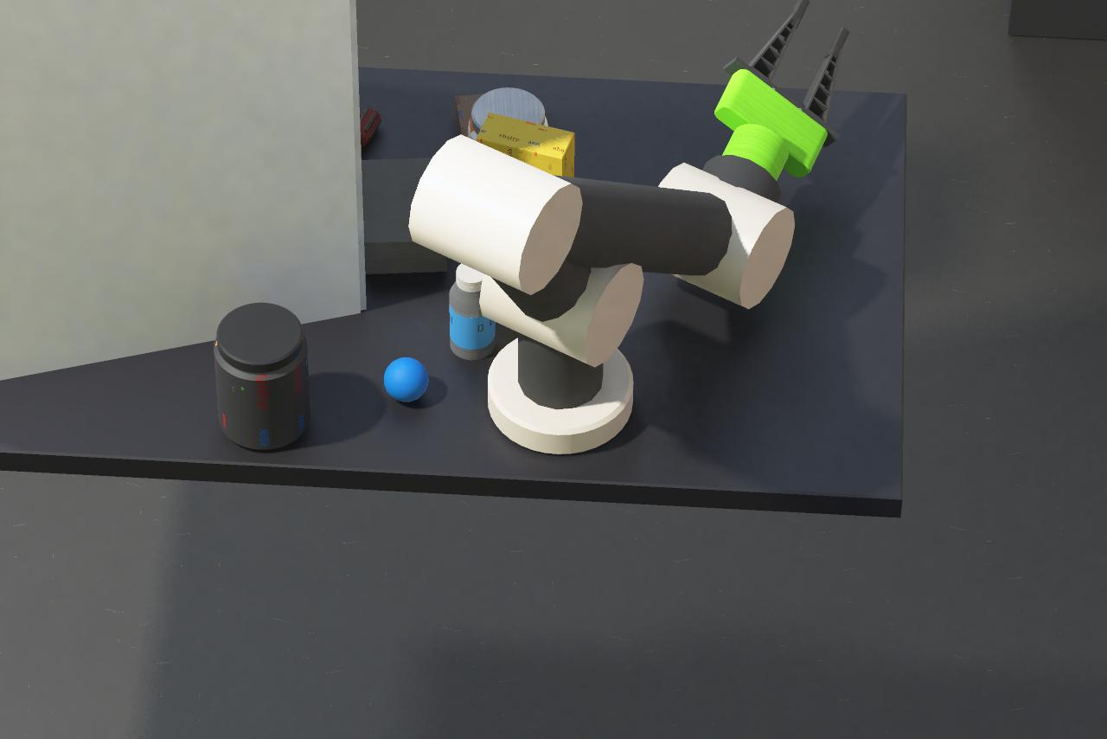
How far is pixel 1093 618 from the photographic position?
5.102 meters

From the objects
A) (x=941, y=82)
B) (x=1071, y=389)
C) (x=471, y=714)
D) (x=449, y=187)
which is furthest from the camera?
(x=941, y=82)

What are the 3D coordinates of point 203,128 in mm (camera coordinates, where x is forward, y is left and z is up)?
(4006, 324, 223)

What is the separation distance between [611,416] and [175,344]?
0.439 metres

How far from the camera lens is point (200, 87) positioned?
3969 mm

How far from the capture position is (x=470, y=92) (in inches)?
175.42

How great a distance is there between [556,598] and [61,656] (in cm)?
58.4

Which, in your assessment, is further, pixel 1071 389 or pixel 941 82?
pixel 941 82

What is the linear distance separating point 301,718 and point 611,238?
1.219m

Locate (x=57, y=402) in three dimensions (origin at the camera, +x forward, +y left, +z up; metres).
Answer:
(4.156, 0.476, -0.032)

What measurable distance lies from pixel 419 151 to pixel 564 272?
511mm

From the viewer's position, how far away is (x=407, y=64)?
18.842 ft

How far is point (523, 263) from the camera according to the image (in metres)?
3.785

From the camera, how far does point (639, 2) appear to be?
19.128ft

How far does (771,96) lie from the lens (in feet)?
14.040

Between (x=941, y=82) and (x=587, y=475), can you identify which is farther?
(x=941, y=82)

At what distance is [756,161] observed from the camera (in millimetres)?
4222
